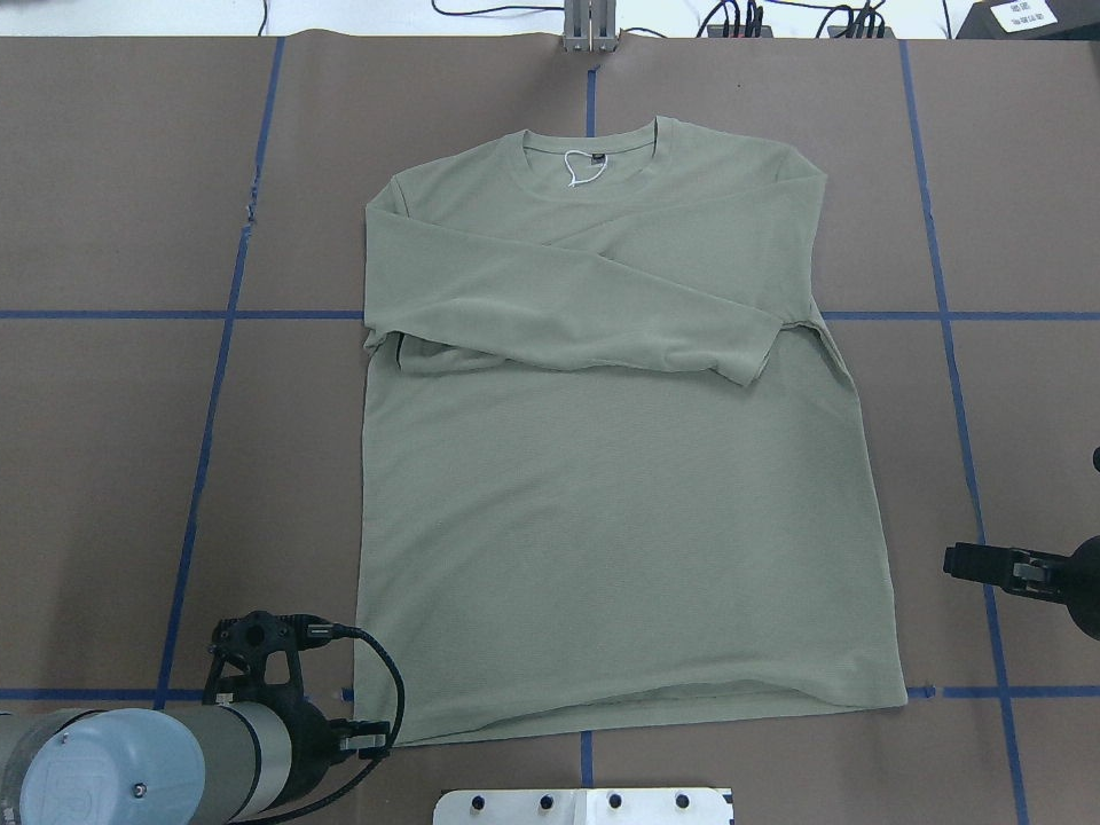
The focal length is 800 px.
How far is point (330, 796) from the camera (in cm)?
71.7
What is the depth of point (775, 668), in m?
0.747
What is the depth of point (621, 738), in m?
0.742
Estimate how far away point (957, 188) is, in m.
0.969
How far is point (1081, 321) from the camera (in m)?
0.901
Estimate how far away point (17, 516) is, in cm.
81.5
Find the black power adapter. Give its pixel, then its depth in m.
(985, 18), 1.114 m
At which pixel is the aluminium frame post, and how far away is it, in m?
(589, 24), 0.990 m
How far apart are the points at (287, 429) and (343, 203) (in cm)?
28.2
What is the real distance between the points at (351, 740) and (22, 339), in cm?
61.7
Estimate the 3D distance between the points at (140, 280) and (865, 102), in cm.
89.5
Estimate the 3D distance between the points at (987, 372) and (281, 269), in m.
0.800
